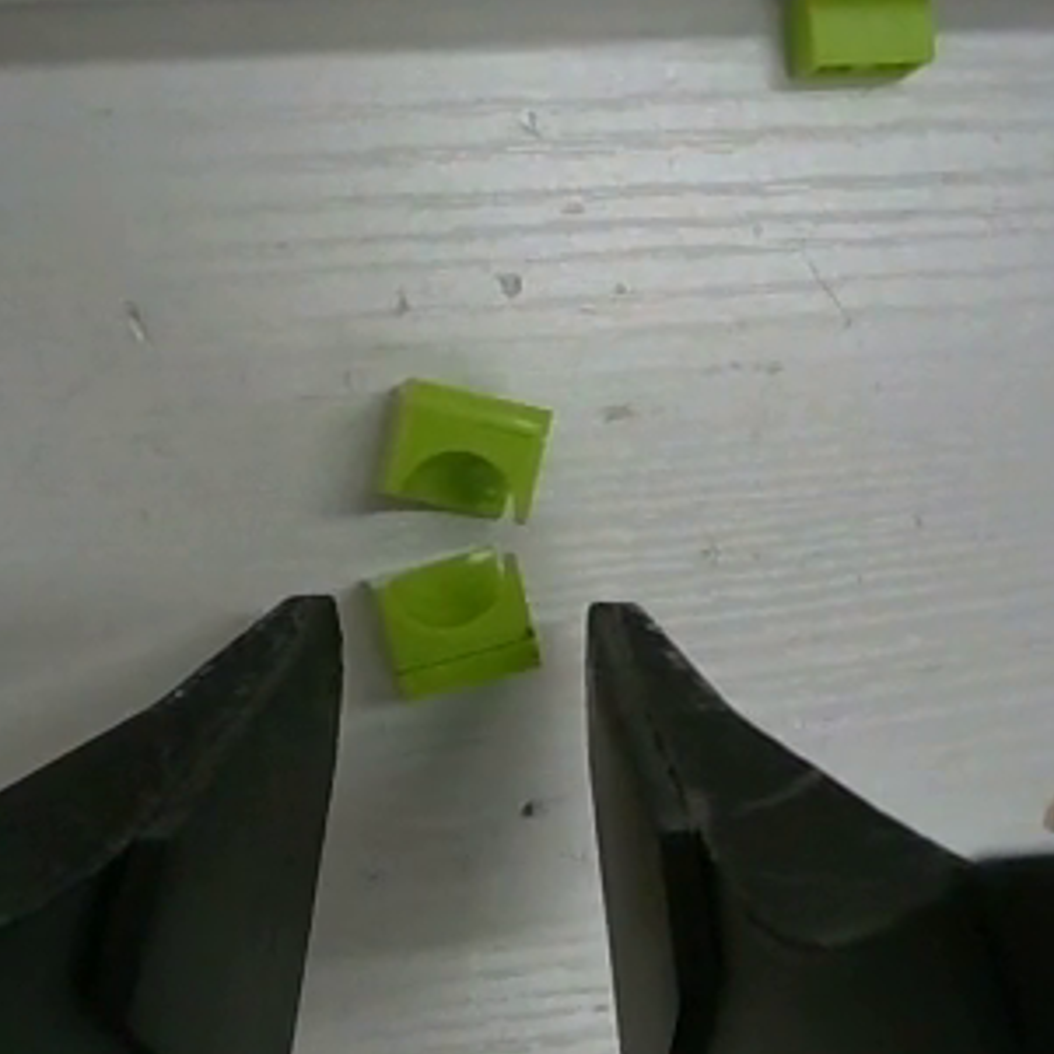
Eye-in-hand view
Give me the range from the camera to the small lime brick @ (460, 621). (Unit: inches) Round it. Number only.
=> 6
